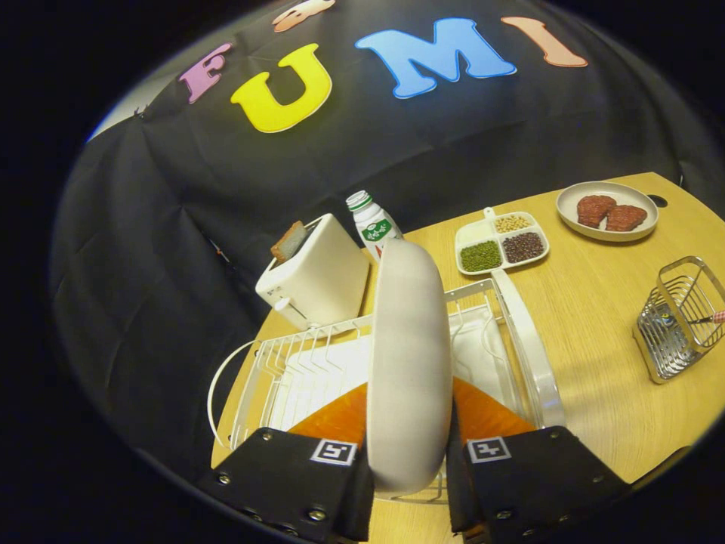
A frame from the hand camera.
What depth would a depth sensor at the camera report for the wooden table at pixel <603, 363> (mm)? The estimated depth of the wooden table at pixel <603, 363> from the camera is 131 mm.
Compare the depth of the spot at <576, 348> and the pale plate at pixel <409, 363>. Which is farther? Of the spot at <576, 348> and the pale plate at pixel <409, 363>, the more distant from the viewpoint is the spot at <576, 348>.
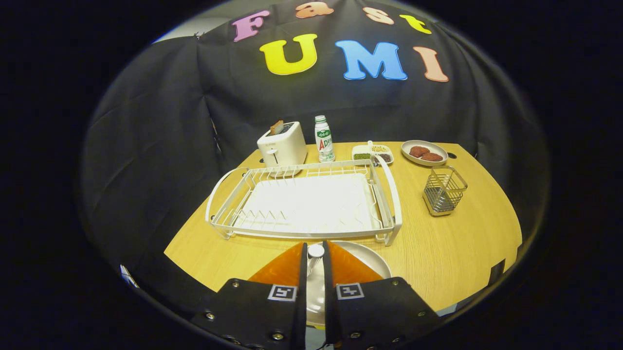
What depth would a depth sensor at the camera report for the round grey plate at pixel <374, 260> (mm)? The estimated depth of the round grey plate at pixel <374, 260> from the camera is 219 mm.
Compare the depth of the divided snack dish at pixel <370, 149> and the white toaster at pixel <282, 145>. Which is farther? Of the divided snack dish at pixel <370, 149> and the white toaster at pixel <282, 145>, the more distant from the viewpoint is the divided snack dish.
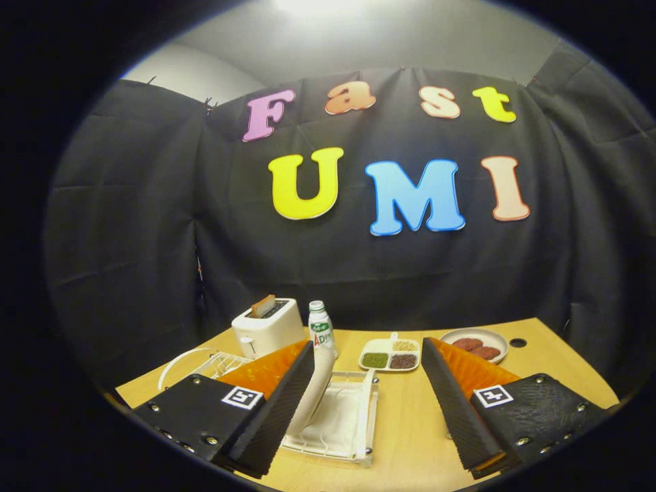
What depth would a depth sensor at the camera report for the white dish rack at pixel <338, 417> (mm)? The estimated depth of the white dish rack at pixel <338, 417> from the camera is 287 mm.
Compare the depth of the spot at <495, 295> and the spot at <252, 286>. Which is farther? Of the spot at <495, 295> and the spot at <252, 286>, the more distant from the viewpoint is the spot at <252, 286>.
